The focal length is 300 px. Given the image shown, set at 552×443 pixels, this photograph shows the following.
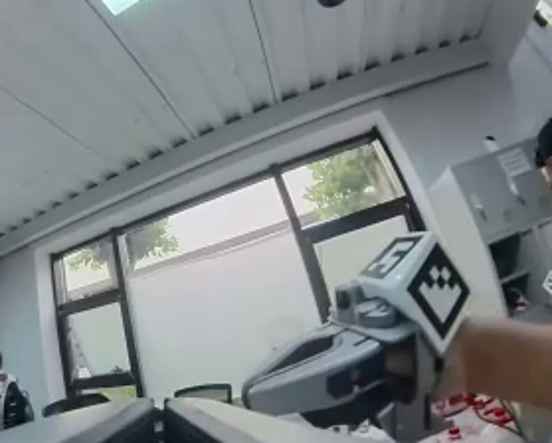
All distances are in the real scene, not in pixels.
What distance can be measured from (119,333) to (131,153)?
1.765m

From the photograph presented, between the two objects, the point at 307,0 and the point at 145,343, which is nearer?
the point at 307,0

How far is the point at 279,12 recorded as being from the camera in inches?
67.17

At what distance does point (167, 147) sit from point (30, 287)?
209.5 cm

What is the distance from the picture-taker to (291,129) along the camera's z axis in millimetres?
2525

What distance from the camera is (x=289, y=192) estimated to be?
271.6cm

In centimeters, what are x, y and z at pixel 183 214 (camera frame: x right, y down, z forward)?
(-87.4, -7.5, 278.1)

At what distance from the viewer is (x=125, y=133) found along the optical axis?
6.744ft

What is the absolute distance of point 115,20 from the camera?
1273 millimetres

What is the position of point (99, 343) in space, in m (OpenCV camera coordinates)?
(-1.702, 1.260, 2.481)

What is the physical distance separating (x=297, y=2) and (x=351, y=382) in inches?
80.97

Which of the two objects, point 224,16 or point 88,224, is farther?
point 88,224

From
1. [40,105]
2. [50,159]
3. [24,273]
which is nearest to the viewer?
[40,105]

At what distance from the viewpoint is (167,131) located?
7.380 ft

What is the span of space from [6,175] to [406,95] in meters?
3.367

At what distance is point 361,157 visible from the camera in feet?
9.074

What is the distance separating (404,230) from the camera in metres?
2.558

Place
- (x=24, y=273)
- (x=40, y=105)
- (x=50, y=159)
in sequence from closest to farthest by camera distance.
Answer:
(x=40, y=105), (x=50, y=159), (x=24, y=273)

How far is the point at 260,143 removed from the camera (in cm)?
251.5

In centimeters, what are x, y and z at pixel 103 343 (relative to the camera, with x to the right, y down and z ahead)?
(-165.2, 125.1, 248.1)

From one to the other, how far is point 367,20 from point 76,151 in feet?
7.728

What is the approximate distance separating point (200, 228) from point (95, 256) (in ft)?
3.996
